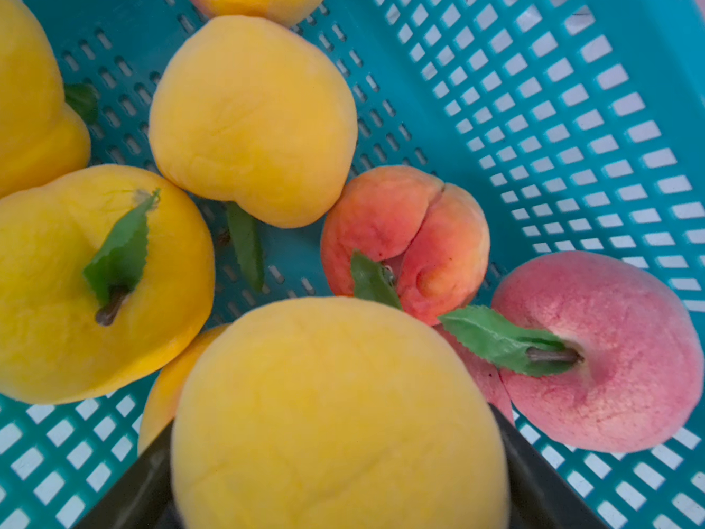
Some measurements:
Looking at the image, the yellow peach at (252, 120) is positioned relative to the teal perforated plastic basket at (509, 28) in this vertical direction: down.
If the robot picked up the yellow peach, it would carry it to the teal perforated plastic basket at (509, 28) by moving it to the right in the frame.
